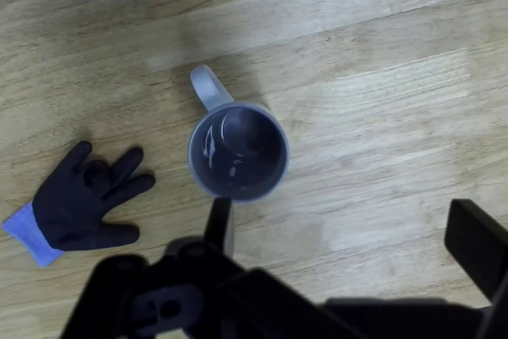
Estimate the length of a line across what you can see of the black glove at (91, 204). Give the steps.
Real size ≈ 11.1 cm
Endpoints: (87, 249), (97, 158)
Apparent size = √((97 - 87)² + (249 - 158)²) = 92 px
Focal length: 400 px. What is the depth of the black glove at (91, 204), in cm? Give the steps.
Depth = focal length · real size / apparent size = 400 · 11.1 / 92 = 48.3 cm
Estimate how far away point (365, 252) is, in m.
0.492
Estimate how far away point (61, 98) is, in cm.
44.3
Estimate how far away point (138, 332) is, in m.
0.109
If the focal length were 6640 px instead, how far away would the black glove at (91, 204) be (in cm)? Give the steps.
Depth = focal length · real size / apparent size = 6640 · 11.1 / 92 = 801.1 cm
